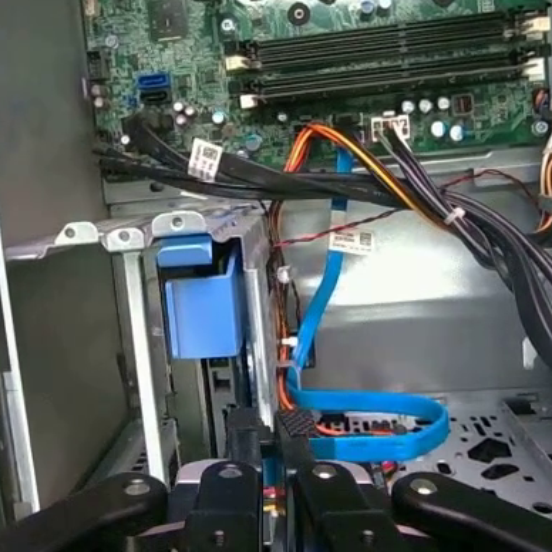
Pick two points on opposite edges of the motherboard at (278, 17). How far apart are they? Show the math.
Actual size ≈ 24.5 cm
Edges: (84, 17), (547, 17)
Size in the image = 547 − 84 = 463 px
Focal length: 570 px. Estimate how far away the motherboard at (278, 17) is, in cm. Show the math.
Depth = focal length × actual size ÷ size in the image = 570 × 24.5 ÷ 463 = 30.2 cm
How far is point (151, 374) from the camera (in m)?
0.191
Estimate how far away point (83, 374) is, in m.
0.282
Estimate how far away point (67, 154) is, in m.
0.287
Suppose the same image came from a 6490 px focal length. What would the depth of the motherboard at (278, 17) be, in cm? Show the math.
Depth = focal length × actual size ÷ size in the image = 6490 × 24.5 ÷ 463 = 343.4 cm
